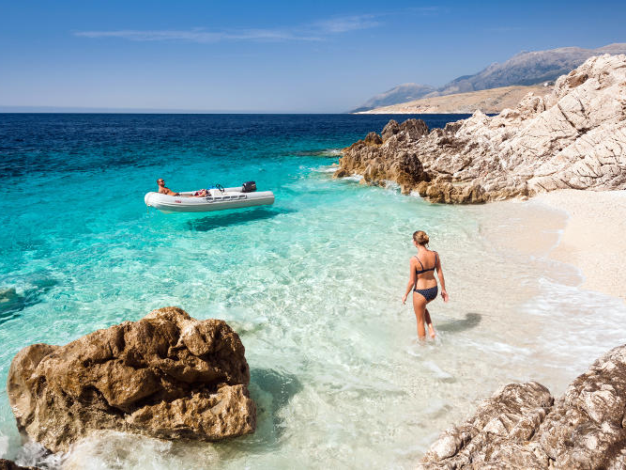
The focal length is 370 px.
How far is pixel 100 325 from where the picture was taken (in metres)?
7.75

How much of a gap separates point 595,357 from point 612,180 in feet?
42.2

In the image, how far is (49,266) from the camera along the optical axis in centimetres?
1093

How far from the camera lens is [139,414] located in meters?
4.40

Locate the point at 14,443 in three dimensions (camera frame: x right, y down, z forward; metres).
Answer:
(-3.81, 2.65, 4.60)

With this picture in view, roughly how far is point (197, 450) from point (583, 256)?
34.3 feet

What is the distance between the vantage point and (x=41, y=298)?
8944 mm

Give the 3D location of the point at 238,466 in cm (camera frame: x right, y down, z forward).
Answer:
(-89, 276, 438)

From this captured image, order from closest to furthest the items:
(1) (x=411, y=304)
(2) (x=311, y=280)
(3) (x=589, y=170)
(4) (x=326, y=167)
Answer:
(1) (x=411, y=304) < (2) (x=311, y=280) < (3) (x=589, y=170) < (4) (x=326, y=167)

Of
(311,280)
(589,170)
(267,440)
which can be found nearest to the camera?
(267,440)

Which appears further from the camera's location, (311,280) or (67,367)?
(311,280)

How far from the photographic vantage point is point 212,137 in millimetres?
60561

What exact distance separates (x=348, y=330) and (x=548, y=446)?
430 cm

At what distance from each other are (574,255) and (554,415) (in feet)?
26.8

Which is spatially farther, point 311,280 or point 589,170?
point 589,170

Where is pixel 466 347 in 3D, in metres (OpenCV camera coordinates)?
(2.68, 1.96, 6.55)

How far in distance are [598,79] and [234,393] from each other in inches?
939

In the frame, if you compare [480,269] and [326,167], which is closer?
[480,269]

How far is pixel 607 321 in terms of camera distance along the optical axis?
7074 millimetres

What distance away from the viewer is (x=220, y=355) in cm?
493

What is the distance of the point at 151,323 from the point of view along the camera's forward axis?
4621mm

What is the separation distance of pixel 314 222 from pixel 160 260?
641cm

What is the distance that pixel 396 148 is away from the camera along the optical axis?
1066 inches
